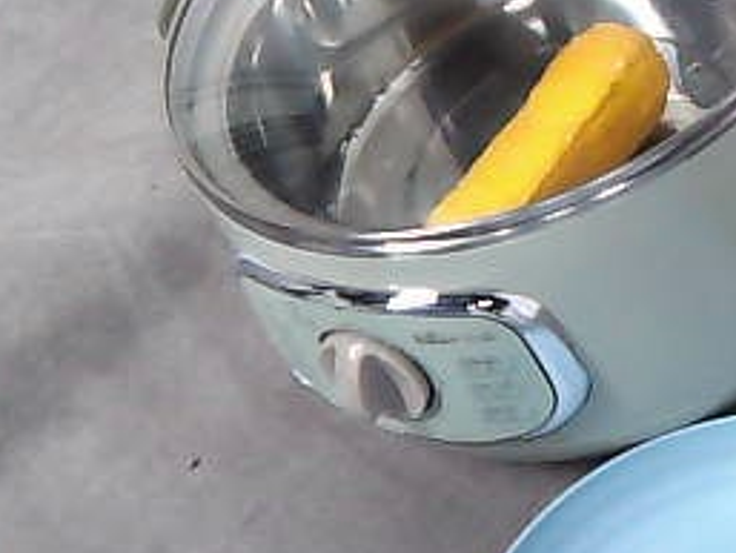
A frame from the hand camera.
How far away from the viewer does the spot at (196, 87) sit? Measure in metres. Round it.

approximately 0.46 m

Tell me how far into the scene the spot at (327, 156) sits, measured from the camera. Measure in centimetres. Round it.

approximately 49 cm

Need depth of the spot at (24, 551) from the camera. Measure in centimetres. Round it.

approximately 54 cm

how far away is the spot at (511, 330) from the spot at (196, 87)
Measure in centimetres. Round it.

approximately 16 cm

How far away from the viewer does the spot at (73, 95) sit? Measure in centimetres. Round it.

approximately 74 cm

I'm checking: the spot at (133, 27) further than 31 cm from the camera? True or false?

true

